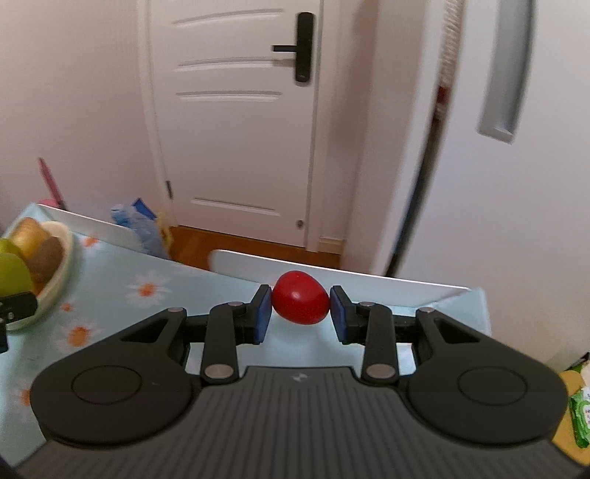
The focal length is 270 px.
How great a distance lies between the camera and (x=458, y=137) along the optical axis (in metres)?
0.21

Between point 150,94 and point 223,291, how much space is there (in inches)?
46.84

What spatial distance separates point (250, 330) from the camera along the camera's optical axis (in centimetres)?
9.1

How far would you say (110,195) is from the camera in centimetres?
100.1

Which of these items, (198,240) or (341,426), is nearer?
(341,426)

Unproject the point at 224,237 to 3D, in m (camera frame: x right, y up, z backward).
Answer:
(-0.407, -0.047, -1.461)

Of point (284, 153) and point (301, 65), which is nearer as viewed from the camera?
point (301, 65)

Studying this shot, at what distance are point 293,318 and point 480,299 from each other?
0.594 ft

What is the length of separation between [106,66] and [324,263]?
1.37m

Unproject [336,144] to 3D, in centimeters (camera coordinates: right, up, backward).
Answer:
(14.6, 33.3, -103.9)

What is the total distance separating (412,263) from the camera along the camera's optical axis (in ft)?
1.03

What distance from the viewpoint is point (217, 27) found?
81.9cm

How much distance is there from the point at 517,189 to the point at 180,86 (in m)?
1.22

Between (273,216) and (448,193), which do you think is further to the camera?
(273,216)

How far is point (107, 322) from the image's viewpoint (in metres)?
0.23

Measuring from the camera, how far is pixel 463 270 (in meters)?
0.30

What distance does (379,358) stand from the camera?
63 millimetres

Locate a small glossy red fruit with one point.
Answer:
(301, 303)
